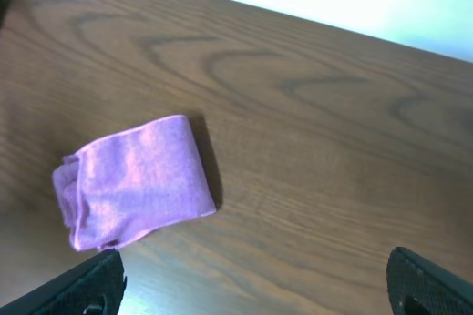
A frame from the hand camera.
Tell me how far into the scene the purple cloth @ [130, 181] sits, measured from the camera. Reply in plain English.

Close to 329 mm.

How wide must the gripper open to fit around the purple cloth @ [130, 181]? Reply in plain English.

It's about 166 mm across.

